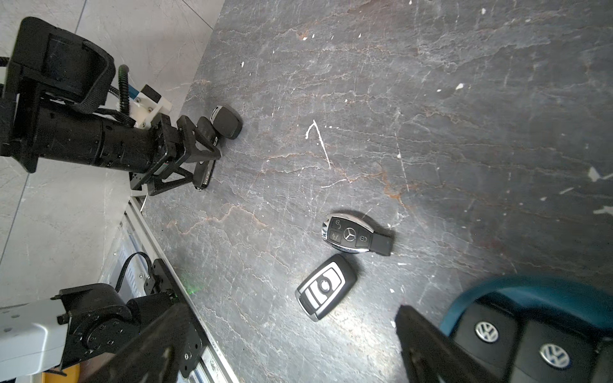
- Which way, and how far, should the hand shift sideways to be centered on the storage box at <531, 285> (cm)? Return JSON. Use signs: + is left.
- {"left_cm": -12.8}
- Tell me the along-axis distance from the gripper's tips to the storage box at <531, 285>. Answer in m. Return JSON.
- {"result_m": 0.022}
